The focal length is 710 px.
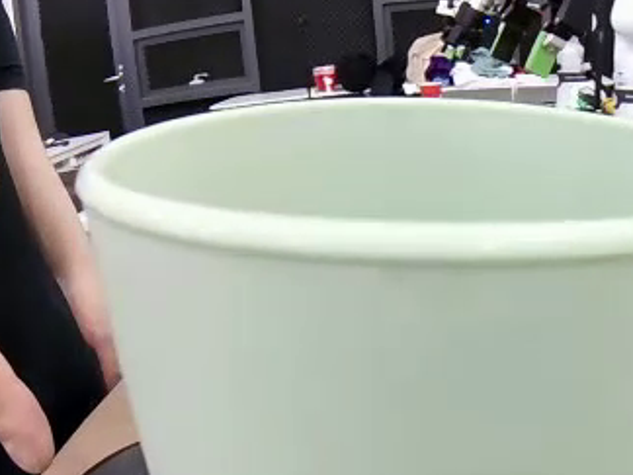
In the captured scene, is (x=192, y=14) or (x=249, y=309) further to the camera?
(x=192, y=14)

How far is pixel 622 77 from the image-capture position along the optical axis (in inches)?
67.89

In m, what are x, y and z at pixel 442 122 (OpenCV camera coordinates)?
(0.022, -0.021, 0.123)

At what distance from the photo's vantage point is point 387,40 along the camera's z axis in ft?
14.782

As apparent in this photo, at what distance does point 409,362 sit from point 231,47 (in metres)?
4.852

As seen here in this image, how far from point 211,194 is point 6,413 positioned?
0.442ft

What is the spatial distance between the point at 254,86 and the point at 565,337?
4.807m

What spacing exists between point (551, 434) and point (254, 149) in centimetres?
7.2

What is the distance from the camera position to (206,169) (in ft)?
0.355

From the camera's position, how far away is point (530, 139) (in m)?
0.116

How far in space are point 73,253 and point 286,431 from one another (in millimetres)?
545

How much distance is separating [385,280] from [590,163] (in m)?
0.071

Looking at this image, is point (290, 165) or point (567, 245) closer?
point (567, 245)

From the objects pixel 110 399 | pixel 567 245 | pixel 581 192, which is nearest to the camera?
pixel 567 245

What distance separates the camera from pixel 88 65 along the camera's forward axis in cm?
488.4

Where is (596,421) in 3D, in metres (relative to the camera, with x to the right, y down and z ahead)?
(0.025, 0.016, 0.059)

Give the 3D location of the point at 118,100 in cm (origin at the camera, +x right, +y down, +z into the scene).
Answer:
(-143.4, -99.8, 492.3)

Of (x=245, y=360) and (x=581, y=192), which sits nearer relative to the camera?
(x=245, y=360)

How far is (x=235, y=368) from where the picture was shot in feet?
0.200

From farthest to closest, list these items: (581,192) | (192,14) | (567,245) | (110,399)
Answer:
(192,14) → (110,399) → (581,192) → (567,245)

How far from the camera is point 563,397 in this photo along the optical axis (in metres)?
0.057

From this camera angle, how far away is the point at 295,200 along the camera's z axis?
121 mm

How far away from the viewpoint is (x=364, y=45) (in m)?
4.537
